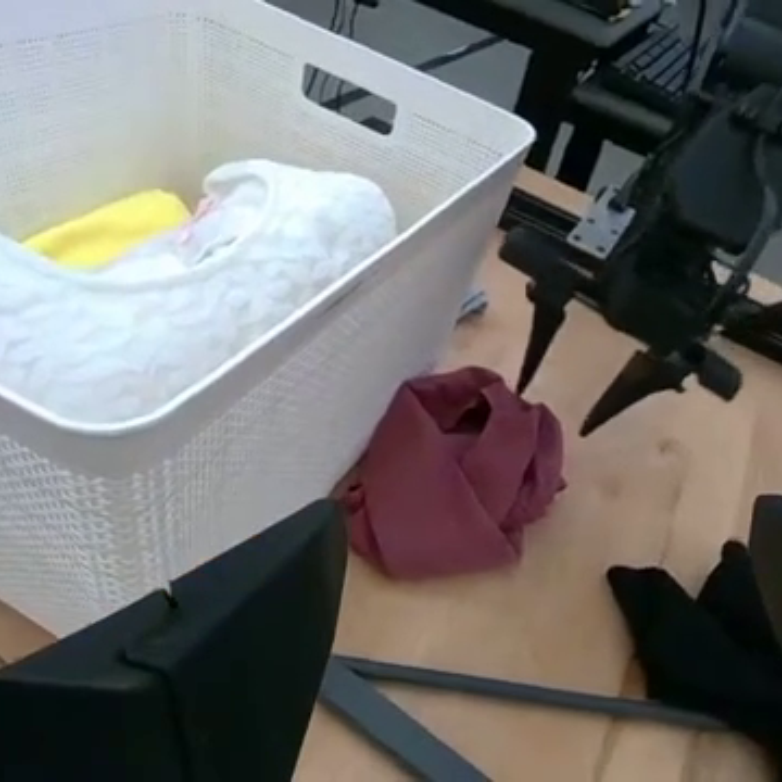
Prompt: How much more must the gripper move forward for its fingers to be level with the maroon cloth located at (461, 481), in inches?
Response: Roughly 12.8 inches

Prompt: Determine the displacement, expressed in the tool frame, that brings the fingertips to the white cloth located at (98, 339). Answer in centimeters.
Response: Left 21.2 centimeters, down 4.2 centimeters, forward 26.1 centimeters

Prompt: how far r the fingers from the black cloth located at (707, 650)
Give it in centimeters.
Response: Roughly 37.5 centimeters

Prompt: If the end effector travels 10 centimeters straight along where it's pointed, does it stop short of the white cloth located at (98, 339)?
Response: Yes

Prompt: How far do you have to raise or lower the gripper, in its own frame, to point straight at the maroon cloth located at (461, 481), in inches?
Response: Down 6.1 inches

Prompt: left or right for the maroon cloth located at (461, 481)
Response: Left

